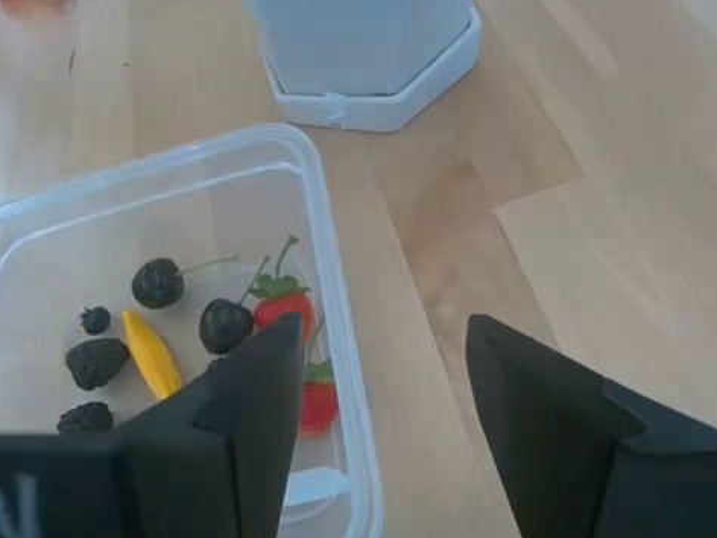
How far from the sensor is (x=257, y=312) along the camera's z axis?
220 millimetres

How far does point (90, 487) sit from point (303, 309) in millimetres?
182

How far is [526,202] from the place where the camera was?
23.8 cm

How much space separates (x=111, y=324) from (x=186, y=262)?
2.02 inches

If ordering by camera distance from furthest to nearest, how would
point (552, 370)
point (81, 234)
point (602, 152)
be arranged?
point (602, 152) > point (81, 234) > point (552, 370)

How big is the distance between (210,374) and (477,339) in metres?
0.053

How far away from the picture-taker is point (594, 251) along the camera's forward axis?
220 mm

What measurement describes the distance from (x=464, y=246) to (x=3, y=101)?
0.362 m

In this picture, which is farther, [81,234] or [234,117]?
[234,117]

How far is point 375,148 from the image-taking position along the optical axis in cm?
27.0

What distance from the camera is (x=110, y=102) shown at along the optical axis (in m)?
0.335

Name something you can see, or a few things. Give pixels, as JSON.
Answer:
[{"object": "clear tupperware", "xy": [336, 307]}]

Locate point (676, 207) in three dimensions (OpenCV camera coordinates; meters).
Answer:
(0.138, -0.027, 0.222)

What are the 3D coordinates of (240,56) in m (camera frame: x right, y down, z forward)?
(-0.078, -0.141, 0.328)

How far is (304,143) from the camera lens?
0.184m

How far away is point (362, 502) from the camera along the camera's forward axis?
0.137m

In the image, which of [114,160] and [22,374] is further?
[114,160]

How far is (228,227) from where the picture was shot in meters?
0.231
